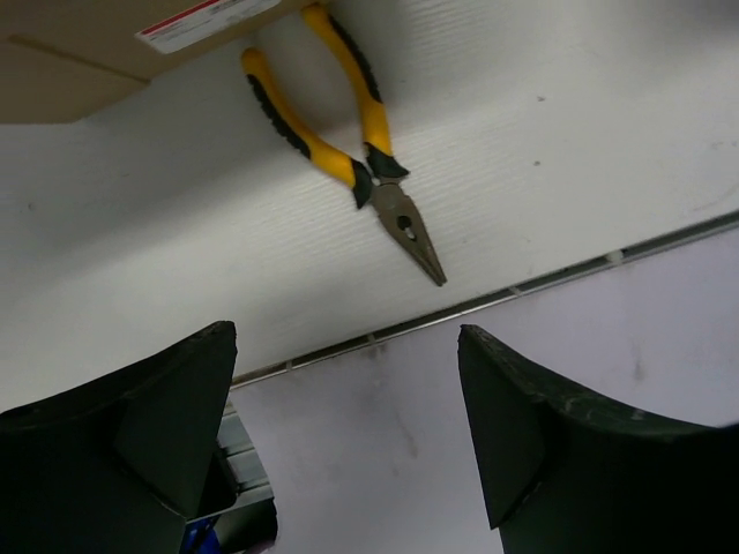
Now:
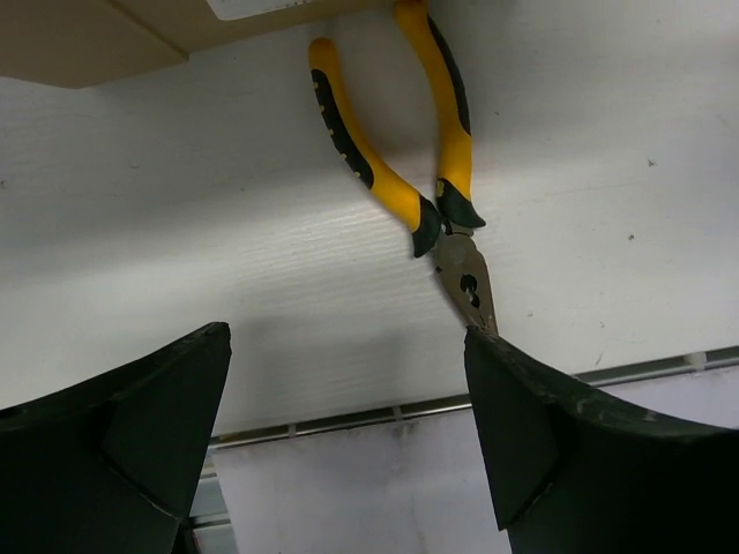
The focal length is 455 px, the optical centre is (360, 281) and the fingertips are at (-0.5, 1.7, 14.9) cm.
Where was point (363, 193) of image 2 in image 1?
[307, 165]
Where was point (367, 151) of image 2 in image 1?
[302, 131]
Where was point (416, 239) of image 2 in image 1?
[355, 194]
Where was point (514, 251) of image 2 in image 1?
[440, 190]
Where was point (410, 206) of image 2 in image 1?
[344, 168]
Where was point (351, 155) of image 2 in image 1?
[290, 136]
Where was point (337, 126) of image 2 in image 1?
[274, 115]
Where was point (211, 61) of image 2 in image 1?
[170, 81]
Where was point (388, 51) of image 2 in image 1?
[305, 48]
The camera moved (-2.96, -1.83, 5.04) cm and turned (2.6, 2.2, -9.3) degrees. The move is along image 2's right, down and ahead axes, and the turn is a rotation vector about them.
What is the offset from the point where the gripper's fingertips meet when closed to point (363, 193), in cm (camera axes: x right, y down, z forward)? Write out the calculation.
Match in image 1: (307, 165)
Lens distortion: small
With the camera's turn undone = (307, 165) rotated by (-2.6, -2.2, 9.3) degrees = (308, 178)
Shift in x = 308 - 363 = -55 px
Pixels from centre = 308 - 360 = -52 px
Depth = (focal length × move right - pixels from centre × move ahead) / shift = (455 × (-2.96) - (-52) × 5.04) / (-55) = (-1346.8 - (-262.08)) / (-55) = -1084.72 / (-55) = 19.7 cm
Right of the camera = (x - centre x) × depth / focal length = (363 - 360) × 19.7 / 455 = 0.1 cm
Down from the camera = (y - centre y) × depth / focal length = (193 - 281) × 19.7 / 455 = -3.8 cm
From the fingertips = (right, down, depth) - fingertips = (0.1, -3.8, 19.7) - (-0.5, 1.7, 14.9) = (0.6, -5.5, 4.8) cm
Between the fingers? no
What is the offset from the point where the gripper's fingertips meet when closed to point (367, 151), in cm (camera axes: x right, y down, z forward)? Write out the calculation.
Match in image 1: (302, 131)
Lens distortion: small
With the camera's turn undone = (302, 131) rotated by (-2.6, -2.2, 9.3) degrees = (308, 144)
Shift in x = 308 - 367 = -59 px
Pixels from centre = 308 - 360 = -52 px
Depth = (focal length × move right - pixels from centre × move ahead) / shift = (455 × (-2.96) - (-52) × 5.04) / (-59) = (-1346.8 - (-262.08)) / (-59) = -1084.72 / (-59) = 18.4 cm
Right of the camera = (x - centre x) × depth / focal length = (367 - 360) × 18.4 / 455 = 0.3 cm
Down from the camera = (y - centre y) × depth / focal length = (151 - 281) × 18.4 / 455 = -5.3 cm
From the fingertips = (right, down, depth) - fingertips = (0.3, -5.3, 18.4) - (-0.5, 1.7, 14.9) = (0.8, -7.0, 3.5) cm
Between the fingers? no
